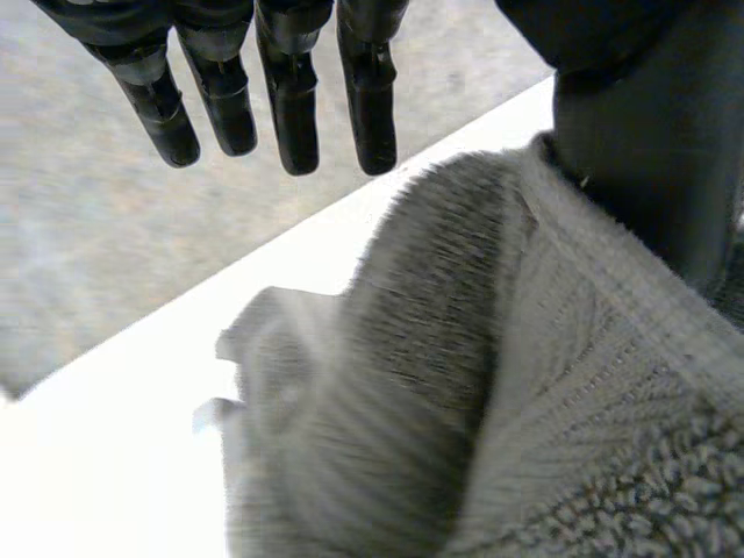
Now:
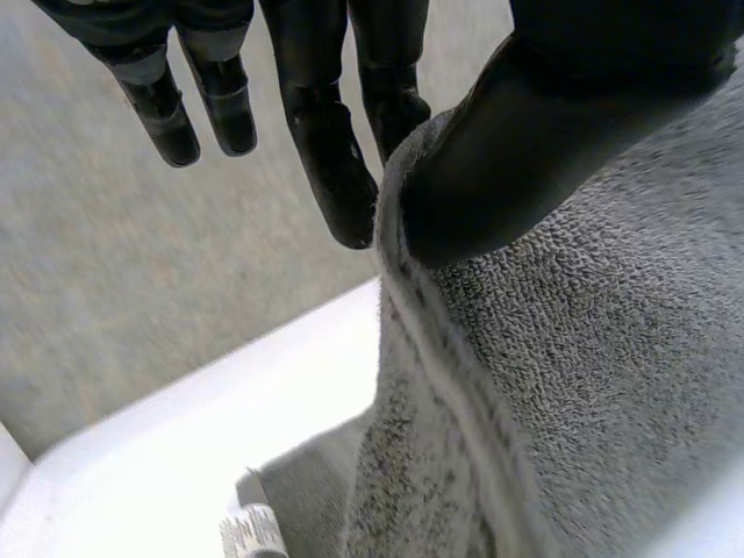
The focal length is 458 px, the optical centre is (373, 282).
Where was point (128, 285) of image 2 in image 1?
[88, 211]
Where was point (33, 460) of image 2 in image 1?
[16, 399]
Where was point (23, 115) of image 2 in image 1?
out of view
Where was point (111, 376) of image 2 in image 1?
[84, 310]
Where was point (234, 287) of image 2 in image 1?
[205, 208]
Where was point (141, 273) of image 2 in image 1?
[100, 198]
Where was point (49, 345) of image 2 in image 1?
[12, 281]
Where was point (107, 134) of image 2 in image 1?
[34, 36]
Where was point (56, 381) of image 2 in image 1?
[27, 318]
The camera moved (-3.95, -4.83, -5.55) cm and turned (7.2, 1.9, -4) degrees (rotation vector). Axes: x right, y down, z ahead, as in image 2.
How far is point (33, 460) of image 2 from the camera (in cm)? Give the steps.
Same point in image 1: (16, 399)
Lens distortion: small
Without the rotation = (16, 399) rotated by (-7.2, -1.9, 4) degrees = (-34, 439)
Shift in x = -34 - 33 = -67 px
Pixels from centre = -34 - 373 = -407 px
Depth = (focal length * move right - pixels from centre * move ahead) / shift = (458 * (-3.95) - (-407) * (-5.55)) / (-67) = (-1809.1 - 2258.85) / (-67) = -4067.95 / (-67) = 60.7 cm
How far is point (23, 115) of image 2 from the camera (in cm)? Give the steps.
Same point in image 1: out of view, so can't triangulate
Estimated depth ~ 56.1 cm
